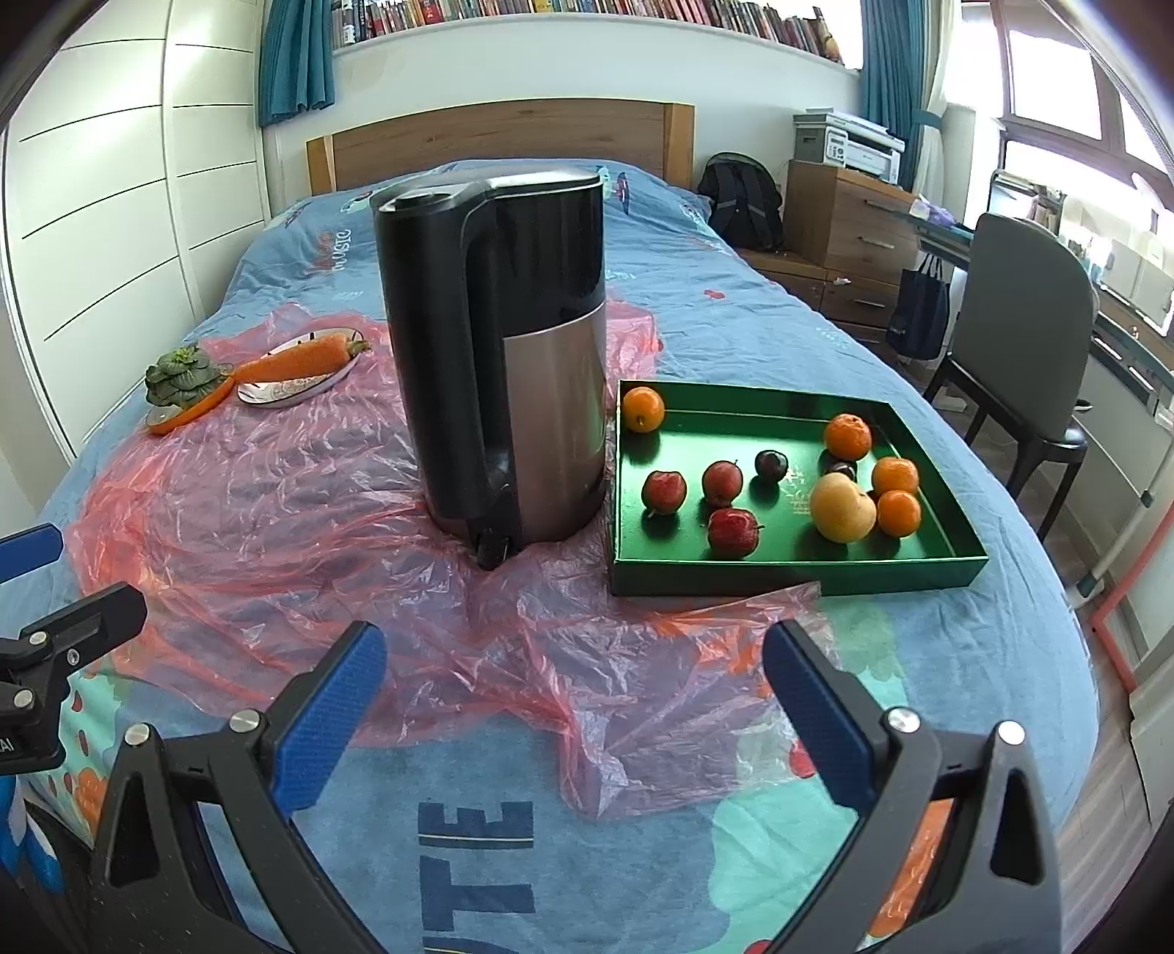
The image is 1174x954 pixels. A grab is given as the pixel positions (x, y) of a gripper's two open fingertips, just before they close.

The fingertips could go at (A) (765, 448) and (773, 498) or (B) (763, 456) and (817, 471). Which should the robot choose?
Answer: A

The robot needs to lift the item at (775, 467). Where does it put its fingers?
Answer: [[740, 464], [796, 478]]

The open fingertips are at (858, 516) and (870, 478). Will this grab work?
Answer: No

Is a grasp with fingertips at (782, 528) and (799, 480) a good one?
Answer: No

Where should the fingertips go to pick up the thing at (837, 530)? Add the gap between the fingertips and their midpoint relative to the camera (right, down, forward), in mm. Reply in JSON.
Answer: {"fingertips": [[785, 497], [886, 548]], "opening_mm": 89, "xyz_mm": [192, 22, 291]}

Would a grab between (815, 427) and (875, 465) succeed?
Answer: Yes

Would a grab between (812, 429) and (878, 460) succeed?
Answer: Yes

